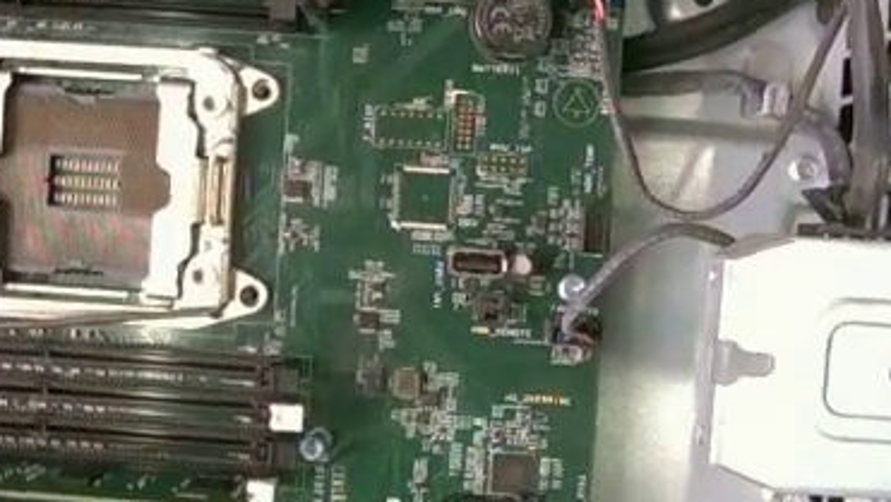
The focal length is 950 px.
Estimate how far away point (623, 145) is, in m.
0.24
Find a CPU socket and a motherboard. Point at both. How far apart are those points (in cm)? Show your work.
CPU socket: at (78, 190), depth ~ 25.8 cm
Motherboard: at (126, 279), depth ~ 25.7 cm
Offset across the image ~ 2.8 cm
Depth offset = 25.8 - 25.7 = 0.1 cm
Straight-line distance = sqrt(offset across the image**2 + depth offset**2) = sqrt(2.8**2 + 0.1**2) = 2.8 cm
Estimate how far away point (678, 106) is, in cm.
27.6
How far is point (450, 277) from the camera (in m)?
0.26
